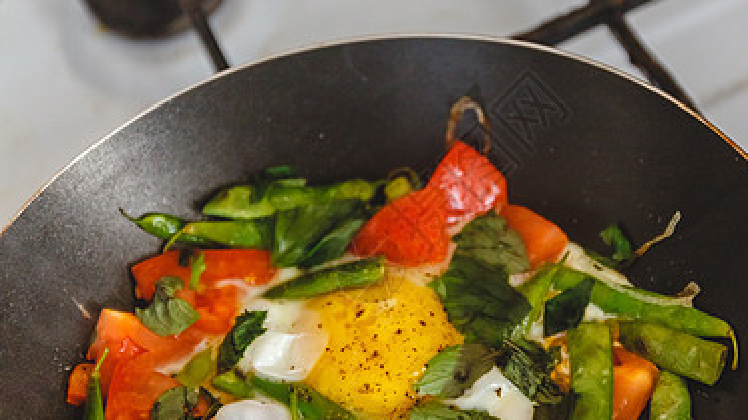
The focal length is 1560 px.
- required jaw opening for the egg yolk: 4.0 cm
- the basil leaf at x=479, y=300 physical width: 2.0 cm
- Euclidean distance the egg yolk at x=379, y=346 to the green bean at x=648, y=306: 7.7 cm
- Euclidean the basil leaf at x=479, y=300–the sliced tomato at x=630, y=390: 5.0 cm
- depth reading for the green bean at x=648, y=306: 44.3 cm
